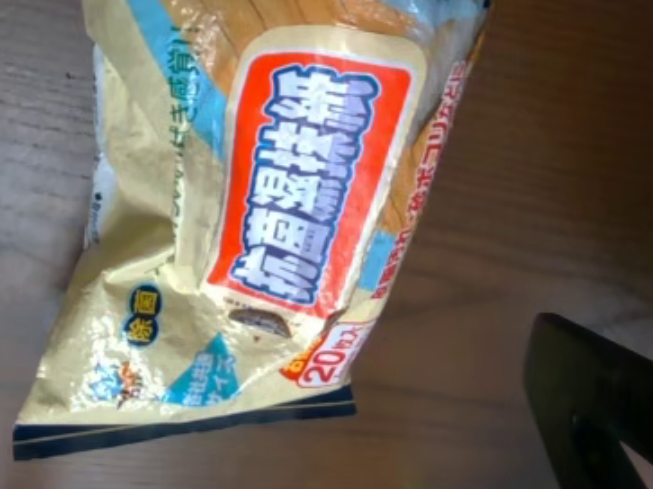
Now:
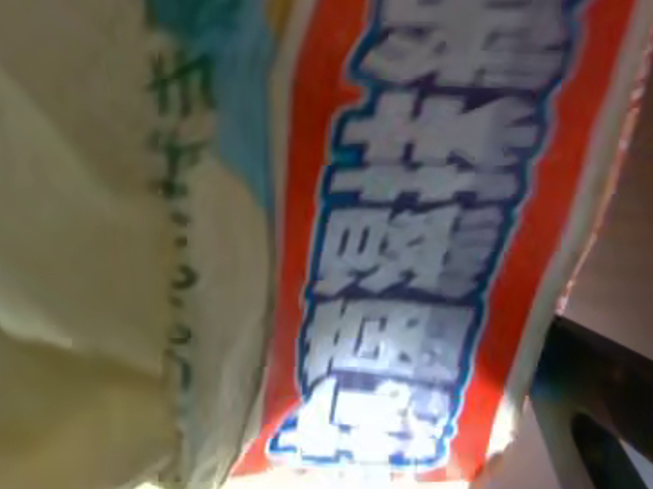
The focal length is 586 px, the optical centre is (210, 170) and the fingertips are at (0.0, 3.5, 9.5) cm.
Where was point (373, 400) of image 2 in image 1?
[281, 263]
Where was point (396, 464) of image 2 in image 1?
[289, 299]
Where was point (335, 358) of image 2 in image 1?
[265, 238]
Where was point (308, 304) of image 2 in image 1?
[249, 206]
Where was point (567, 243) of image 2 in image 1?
[375, 206]
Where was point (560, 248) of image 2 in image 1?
[372, 208]
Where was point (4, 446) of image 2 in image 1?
[115, 243]
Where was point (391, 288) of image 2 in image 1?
[290, 208]
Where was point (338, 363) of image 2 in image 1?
[266, 240]
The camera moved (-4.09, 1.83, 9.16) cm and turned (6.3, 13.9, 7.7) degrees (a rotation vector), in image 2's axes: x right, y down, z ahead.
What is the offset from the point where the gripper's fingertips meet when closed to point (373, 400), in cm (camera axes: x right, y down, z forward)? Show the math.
In image 1: (281, 263)
Lens distortion: small
With the camera's turn undone = (281, 263) rotated by (-6.3, -13.9, -7.7) degrees = (155, 329)
Disparity in x = 155 - 373 = -218 px
Pixels from centre = 155 - 210 = -55 px
Depth = (focal length × move right - pixels from centre × move ahead) / disparity = (586 × (-4.09) - (-55) × 9.16) / (-218) = (-2396.74 - (-503.8)) / (-218) = -1892.94 / (-218) = 8.7 cm
Right of the camera = (x - centre x) × depth / focal length = (373 - 210) × 8.7 / 586 = 2.4 cm
Down from the camera = (y - centre y) × depth / focal length = (400 - 170) × 8.7 / 586 = 3.4 cm
From the fingertips = (right, down, depth) - fingertips = (2.4, 3.4, 8.7) - (0.0, 3.5, 9.5) = (2.4, -0.1, -0.8) cm
Between the fingers? maybe
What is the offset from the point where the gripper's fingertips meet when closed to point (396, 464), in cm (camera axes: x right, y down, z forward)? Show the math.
In image 1: (289, 299)
Lens distortion: small
With the camera's turn undone = (289, 299) rotated by (-6.3, -13.9, -7.7) degrees = (168, 365)
Disparity in x = 168 - 396 = -228 px
Pixels from centre = 168 - 210 = -42 px
Depth = (focal length × move right - pixels from centre × move ahead) / disparity = (586 × (-4.09) - (-42) × 9.16) / (-228) = (-2396.74 - (-384.72)) / (-228) = -2012.02 / (-228) = 8.8 cm
Right of the camera = (x - centre x) × depth / focal length = (396 - 210) × 8.8 / 586 = 2.8 cm
Down from the camera = (y - centre y) × depth / focal length = (464 - 170) × 8.8 / 586 = 4.4 cm
From the fingertips = (right, down, depth) - fingertips = (2.8, 4.4, 8.8) - (0.0, 3.5, 9.5) = (2.8, 0.9, -0.7) cm
Between the fingers? maybe
